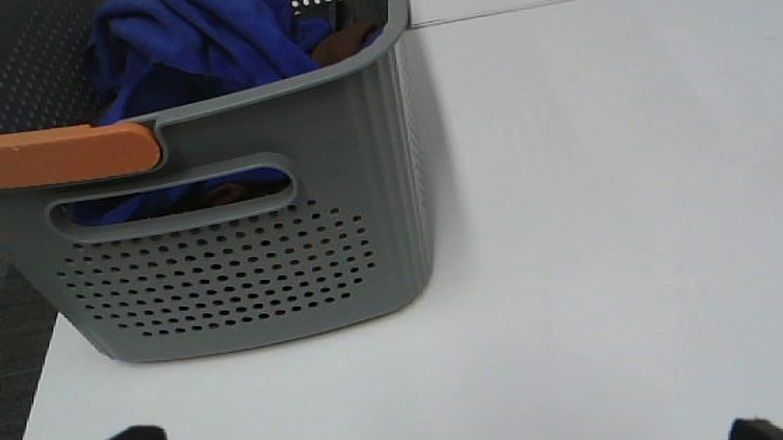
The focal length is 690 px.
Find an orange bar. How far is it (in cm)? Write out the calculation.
Pixel: (78, 155)
Edges: (76, 125), (82, 181)
Span in the image = sqrt((82 - 76)^2 + (181 - 125)^2) = 56 px
True span: about 2.5 cm
Distance = focal length * true span / span in the image = 690 * 2.5 / 56 = 30.8 cm
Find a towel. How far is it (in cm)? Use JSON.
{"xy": [197, 41], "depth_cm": 52.3}
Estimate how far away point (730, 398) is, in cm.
40.0
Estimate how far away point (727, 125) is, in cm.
55.3
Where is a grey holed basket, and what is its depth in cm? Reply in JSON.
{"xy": [239, 264], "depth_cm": 38.8}
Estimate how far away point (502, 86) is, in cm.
62.1
